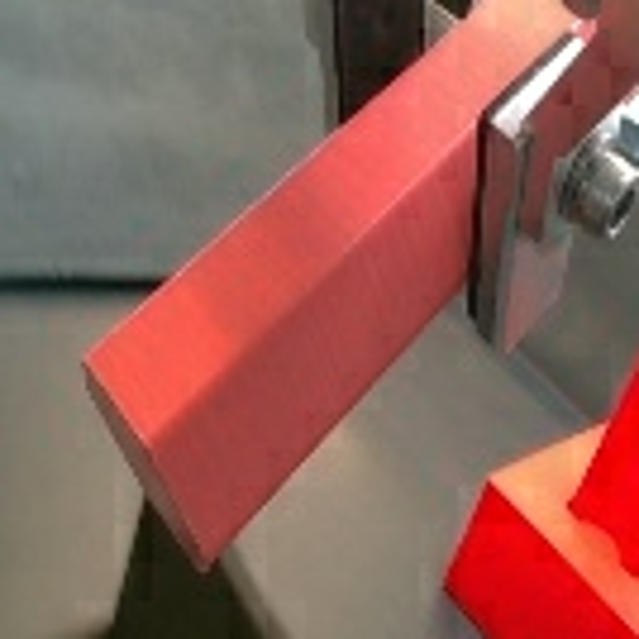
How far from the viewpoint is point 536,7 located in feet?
0.44

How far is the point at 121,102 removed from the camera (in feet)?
1.42

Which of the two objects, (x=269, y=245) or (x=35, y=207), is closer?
(x=269, y=245)

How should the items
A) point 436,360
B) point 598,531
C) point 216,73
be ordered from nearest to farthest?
point 598,531
point 216,73
point 436,360

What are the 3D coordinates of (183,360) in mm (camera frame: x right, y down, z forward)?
(-18, 4, 104)

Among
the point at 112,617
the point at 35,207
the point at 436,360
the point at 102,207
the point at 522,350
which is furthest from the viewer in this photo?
the point at 522,350

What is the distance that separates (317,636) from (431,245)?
0.20 m

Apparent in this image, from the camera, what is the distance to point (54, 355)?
1.161 ft

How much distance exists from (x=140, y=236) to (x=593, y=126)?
0.35 m

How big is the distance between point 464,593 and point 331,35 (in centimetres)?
24.9

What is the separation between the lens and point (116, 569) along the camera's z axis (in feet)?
0.91

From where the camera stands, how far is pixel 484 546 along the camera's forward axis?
12.95 inches

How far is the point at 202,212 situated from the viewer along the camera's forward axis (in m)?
0.46

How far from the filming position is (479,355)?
0.57 meters

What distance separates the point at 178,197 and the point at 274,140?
0.297 feet

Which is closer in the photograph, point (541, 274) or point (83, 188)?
point (541, 274)

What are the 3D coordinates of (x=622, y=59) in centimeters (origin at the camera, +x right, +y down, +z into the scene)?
(4.2, -2.7, 10.1)

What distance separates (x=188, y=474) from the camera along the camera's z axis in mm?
105

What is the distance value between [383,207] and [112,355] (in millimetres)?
42

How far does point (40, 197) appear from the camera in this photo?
39.0 cm

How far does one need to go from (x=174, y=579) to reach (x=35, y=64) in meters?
0.26

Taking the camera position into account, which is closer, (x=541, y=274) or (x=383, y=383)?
(x=541, y=274)

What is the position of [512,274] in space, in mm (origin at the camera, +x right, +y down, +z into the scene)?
(33, -6, 125)
